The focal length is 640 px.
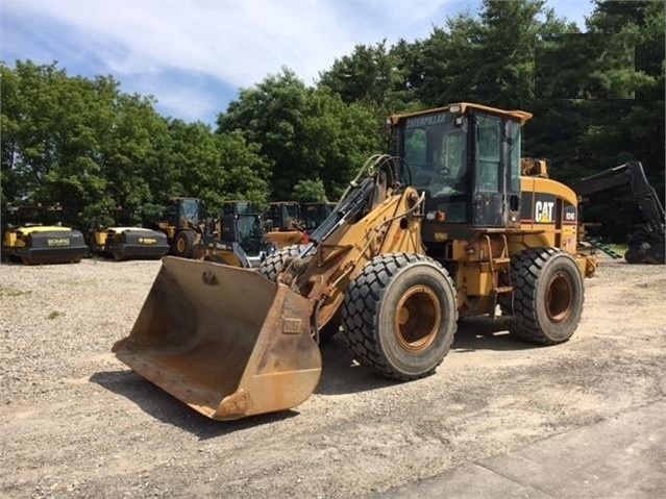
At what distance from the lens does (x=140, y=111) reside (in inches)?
1045

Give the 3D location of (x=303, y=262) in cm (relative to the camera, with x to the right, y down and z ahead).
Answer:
(-25, 11, 541)

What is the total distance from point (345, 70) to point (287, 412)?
36.8 m

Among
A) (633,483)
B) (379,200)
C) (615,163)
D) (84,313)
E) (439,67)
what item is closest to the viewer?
(633,483)

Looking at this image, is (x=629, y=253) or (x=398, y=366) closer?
(x=398, y=366)

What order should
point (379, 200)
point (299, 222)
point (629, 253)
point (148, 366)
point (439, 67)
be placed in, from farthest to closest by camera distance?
point (439, 67), point (299, 222), point (629, 253), point (379, 200), point (148, 366)

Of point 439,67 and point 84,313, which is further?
point 439,67

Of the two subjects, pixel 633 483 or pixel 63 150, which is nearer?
pixel 633 483

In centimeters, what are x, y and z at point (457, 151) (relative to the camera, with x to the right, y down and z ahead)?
(128, -101, 661)

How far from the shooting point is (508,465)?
3.76 m

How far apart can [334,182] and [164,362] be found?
2623cm

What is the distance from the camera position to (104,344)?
6891mm

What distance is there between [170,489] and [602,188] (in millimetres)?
13862

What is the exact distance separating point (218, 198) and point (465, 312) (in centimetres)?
2025

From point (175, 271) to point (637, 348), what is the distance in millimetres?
4890

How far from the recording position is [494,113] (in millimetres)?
6672

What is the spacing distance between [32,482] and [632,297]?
9741 millimetres

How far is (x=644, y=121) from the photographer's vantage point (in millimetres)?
25594

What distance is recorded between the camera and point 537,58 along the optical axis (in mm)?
30547

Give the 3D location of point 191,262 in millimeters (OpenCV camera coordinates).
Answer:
(-1231, 109, 5551)

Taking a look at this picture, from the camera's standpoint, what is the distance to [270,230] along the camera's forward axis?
19734 millimetres

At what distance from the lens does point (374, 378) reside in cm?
553

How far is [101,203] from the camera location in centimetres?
2200
